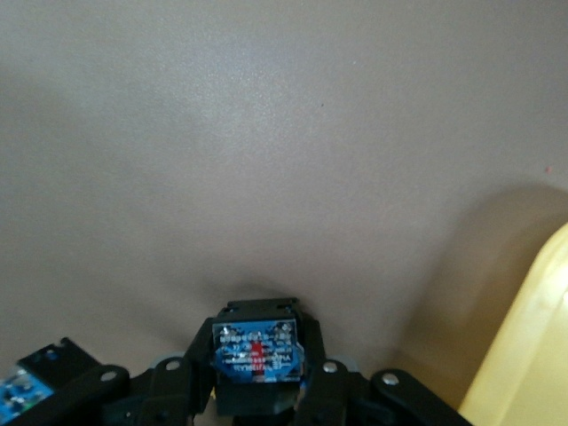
* **depth of the blue underside seen at (258, 350) (centimetres):** 12.8
* **pixel (185, 245) distance to camera (centimetres):** 15.7
* **sensor-to-pixel (230, 331) distance (centimetres):** 12.9
* **est. distance the blue underside seen at (258, 350) to pixel (168, 123) (centimetres):** 10.5
* **depth of pixel (198, 37) (centimetres):** 15.3
